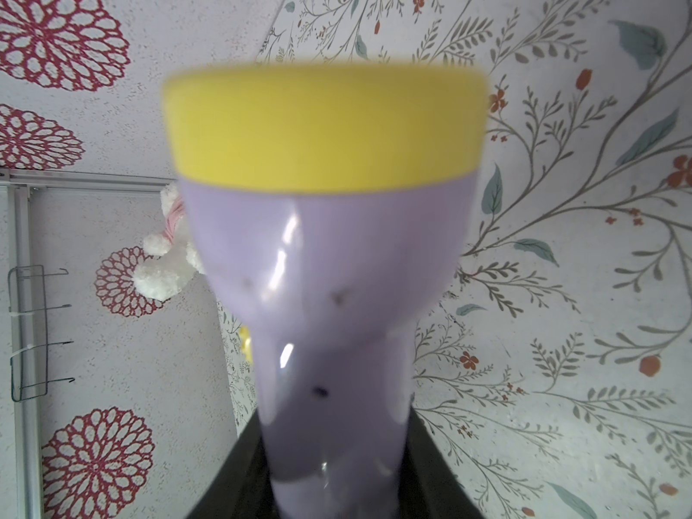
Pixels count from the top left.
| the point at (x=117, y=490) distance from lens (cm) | 60.6 |
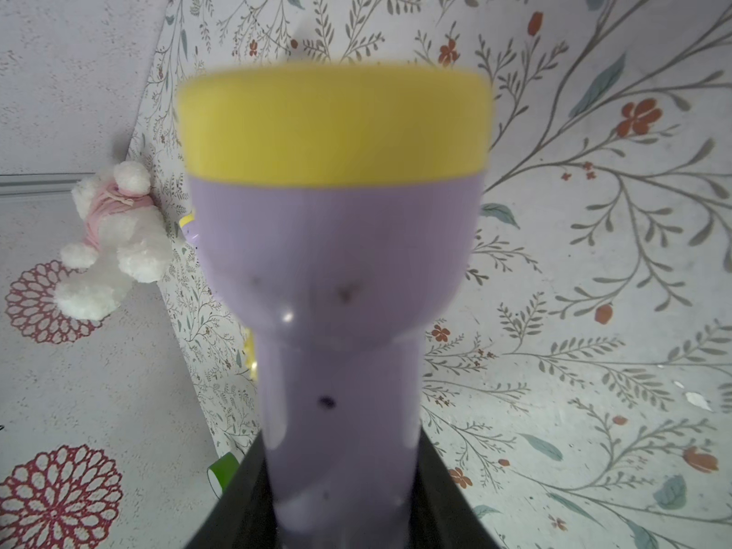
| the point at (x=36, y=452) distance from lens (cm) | 53.1 |
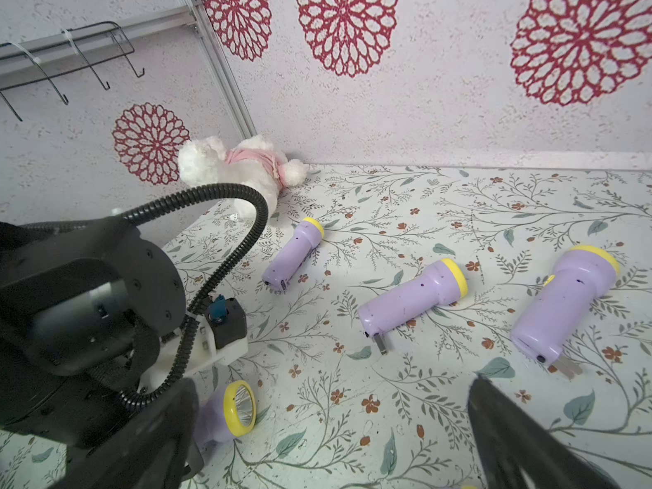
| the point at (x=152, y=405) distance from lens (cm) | 8.2 |
